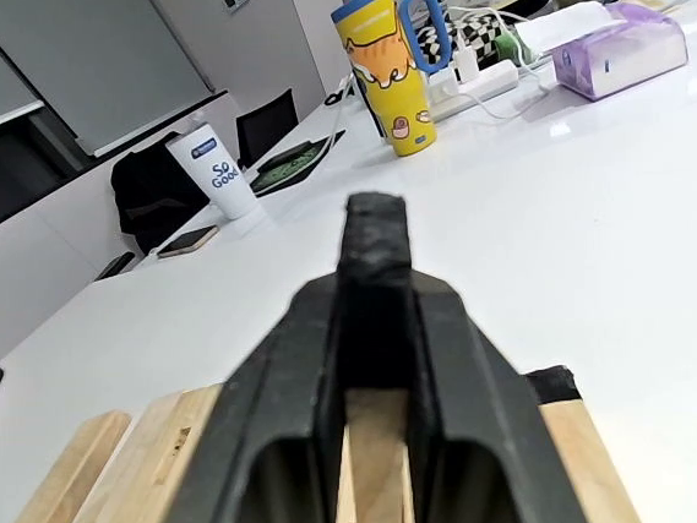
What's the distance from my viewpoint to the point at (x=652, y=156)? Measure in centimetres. Its depth is about 28.0 cm.
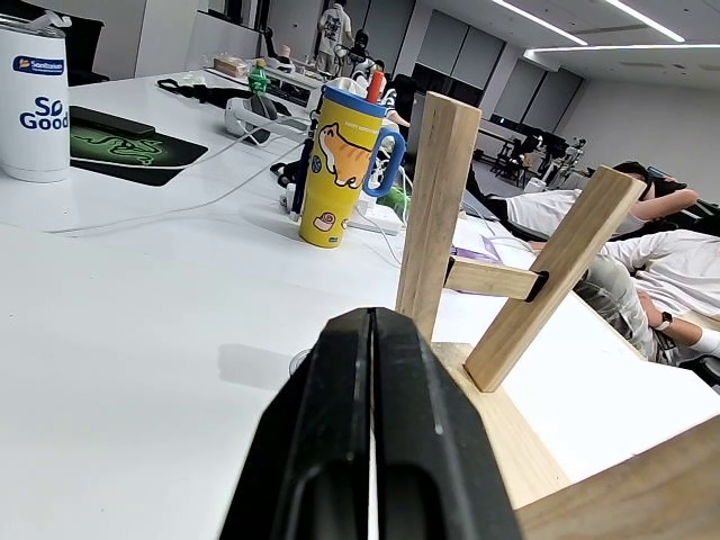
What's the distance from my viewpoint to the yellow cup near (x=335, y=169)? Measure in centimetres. Its depth is about 45.8 cm.
